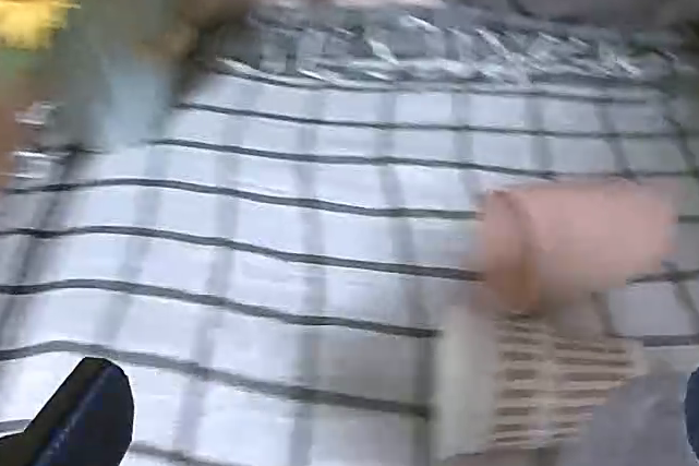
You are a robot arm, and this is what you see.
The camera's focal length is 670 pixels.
Regarding the picture, is the pink cup at pixel 558,242 down or up from the paper cup at pixel 510,380?
Answer: up
If the gripper fingers can only open to 3 centimetres, is the pink cup at pixel 558,242 too wide to fit between them? (yes/no)
Answer: yes
To sit in the horizontal centre of the image, should the pink cup at pixel 558,242 move right or left?
Answer: left
